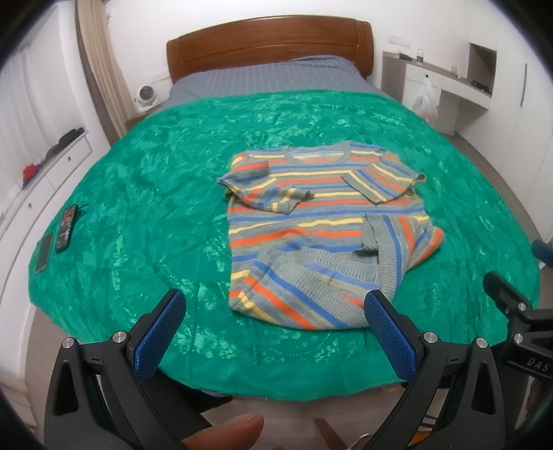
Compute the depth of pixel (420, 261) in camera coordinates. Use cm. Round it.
27 cm.

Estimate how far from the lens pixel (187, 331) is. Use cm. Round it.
26 cm.

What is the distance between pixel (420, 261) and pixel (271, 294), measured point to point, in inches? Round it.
9 in.

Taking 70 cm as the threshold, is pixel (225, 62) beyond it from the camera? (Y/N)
Y.

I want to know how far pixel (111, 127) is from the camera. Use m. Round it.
1.56 m.

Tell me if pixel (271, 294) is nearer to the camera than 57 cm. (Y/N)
Y.

